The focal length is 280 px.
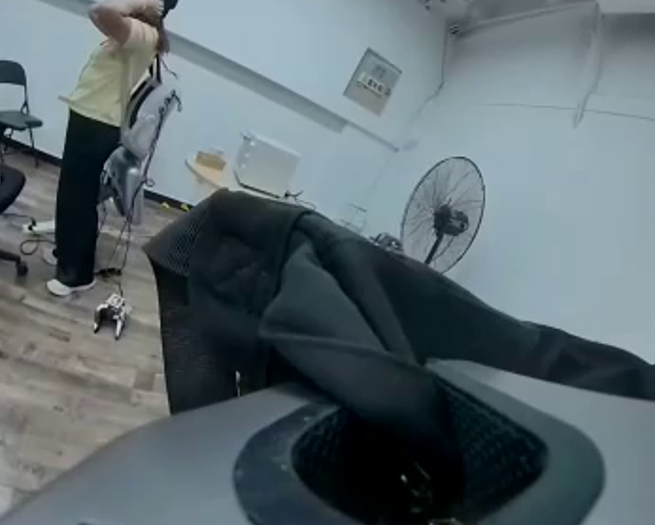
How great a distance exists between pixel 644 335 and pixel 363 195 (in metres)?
2.773

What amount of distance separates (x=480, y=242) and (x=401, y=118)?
174.2 centimetres

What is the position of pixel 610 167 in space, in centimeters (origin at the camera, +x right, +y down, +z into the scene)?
(155.1, -49.7, 102.2)

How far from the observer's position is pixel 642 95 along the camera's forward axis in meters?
0.809

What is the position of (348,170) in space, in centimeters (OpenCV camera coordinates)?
(19.7, -97.3, 295.6)

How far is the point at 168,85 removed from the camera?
3.988ft

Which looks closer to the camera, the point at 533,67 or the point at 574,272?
the point at 574,272

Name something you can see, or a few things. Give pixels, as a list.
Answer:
- bag [314, 299]

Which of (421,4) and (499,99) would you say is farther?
(421,4)

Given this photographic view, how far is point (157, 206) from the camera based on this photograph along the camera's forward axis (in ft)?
8.743

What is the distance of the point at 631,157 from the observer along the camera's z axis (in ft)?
2.977

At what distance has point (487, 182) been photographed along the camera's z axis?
182.6cm

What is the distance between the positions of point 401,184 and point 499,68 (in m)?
1.489

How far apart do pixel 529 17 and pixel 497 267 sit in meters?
2.294

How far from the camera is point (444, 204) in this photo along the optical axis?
1.586 metres

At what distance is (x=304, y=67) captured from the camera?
2.356 metres

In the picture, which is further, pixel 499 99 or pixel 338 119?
pixel 338 119

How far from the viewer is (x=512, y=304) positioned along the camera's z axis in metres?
1.516
